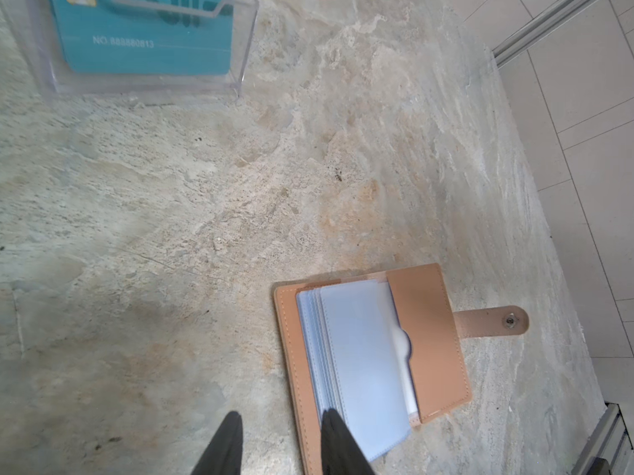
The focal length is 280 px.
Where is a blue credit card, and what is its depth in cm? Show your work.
Position in the image: (117, 37)
Endpoints: (58, 34), (231, 34)
Apparent size = 231 - 58 = 173 px
Physical size ≈ 8.4 cm
Distance from the camera = focal length * physical size / apparent size = 280 * 8.4 / 173 = 13.6 cm
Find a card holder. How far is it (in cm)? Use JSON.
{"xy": [434, 328], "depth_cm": 22.2}
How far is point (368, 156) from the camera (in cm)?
26.2
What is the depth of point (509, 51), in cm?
65.4
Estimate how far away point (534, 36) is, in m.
0.623
